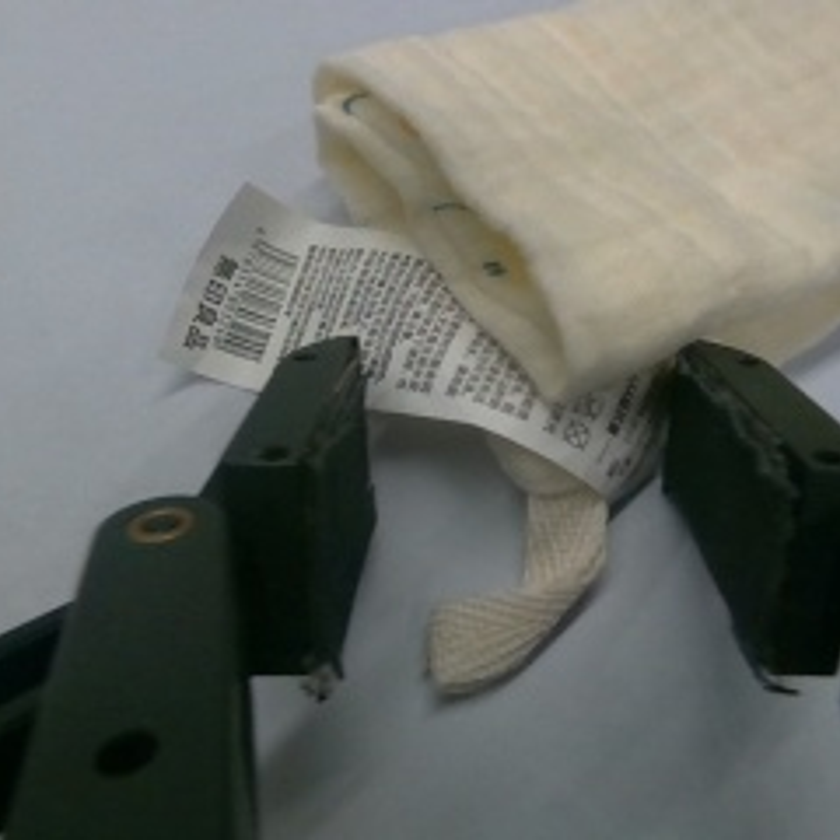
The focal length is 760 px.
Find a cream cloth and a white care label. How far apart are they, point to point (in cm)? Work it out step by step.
Cream cloth: at (666, 169), depth ≈ 11.6 cm
White care label: at (295, 281), depth ≈ 11.3 cm
Gap in the image plane ≈ 5.9 cm
Depth gap = 11.6 - 11.3 = 0.3 cm
Distance = √(gap in the image plane² + depth gap²) = √(5.9² + 0.3²) = 5.9 cm
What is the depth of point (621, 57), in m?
0.132
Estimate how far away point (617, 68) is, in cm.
13.0
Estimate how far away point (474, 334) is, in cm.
10.3
